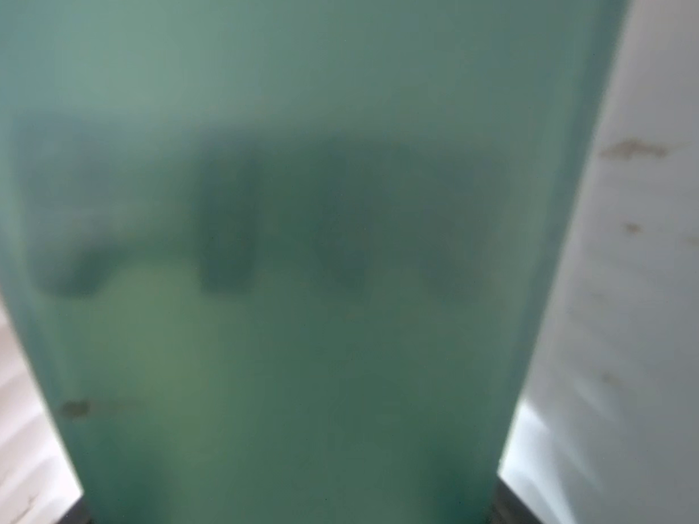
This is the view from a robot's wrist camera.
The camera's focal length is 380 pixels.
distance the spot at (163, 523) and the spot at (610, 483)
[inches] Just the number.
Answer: 4.0
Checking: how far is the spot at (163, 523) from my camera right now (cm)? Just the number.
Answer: 6.7
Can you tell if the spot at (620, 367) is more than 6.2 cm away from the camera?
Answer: yes
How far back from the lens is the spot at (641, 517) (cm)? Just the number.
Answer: 9.4
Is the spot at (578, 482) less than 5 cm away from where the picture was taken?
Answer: no
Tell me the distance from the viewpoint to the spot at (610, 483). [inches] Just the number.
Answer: 4.0
